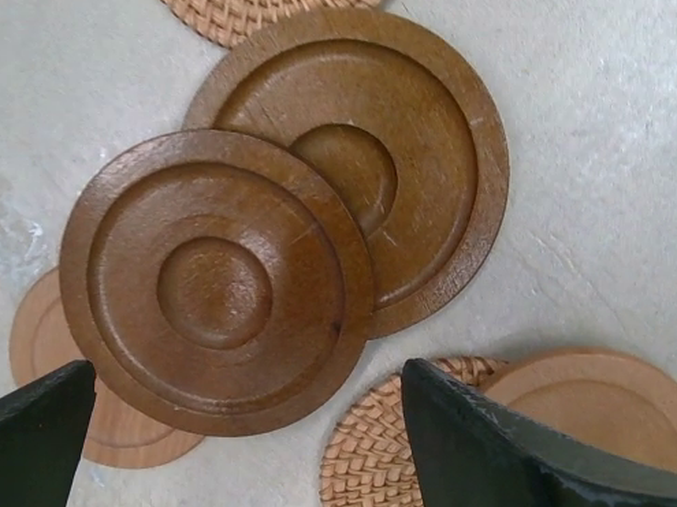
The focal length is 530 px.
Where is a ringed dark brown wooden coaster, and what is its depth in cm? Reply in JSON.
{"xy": [359, 89], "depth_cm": 17.1}
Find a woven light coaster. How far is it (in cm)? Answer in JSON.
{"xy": [371, 498], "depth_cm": 20.9}
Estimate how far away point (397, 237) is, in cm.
18.0
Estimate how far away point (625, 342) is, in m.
0.19
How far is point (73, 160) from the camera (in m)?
0.20
